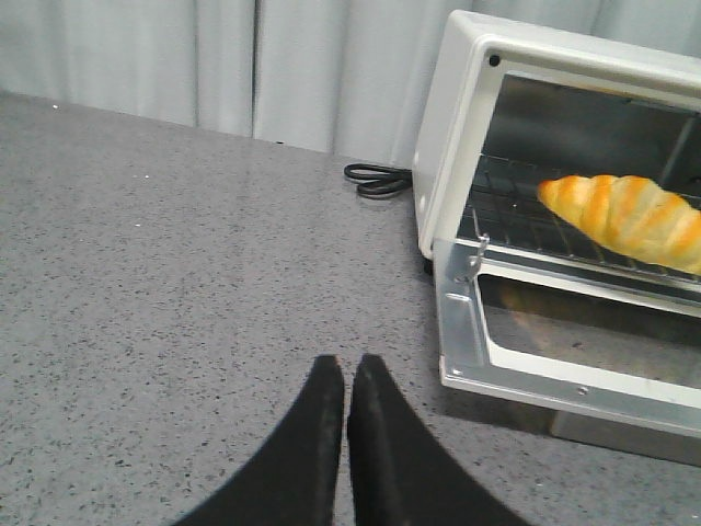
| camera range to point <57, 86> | 0.68 metres. |
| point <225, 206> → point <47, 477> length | 0.30 metres. |
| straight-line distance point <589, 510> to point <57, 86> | 0.71 metres. |
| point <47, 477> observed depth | 0.25 metres. |
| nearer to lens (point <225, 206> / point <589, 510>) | Point <589, 510>. |
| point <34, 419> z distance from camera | 0.28 metres. |
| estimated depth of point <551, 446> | 0.32 metres. |
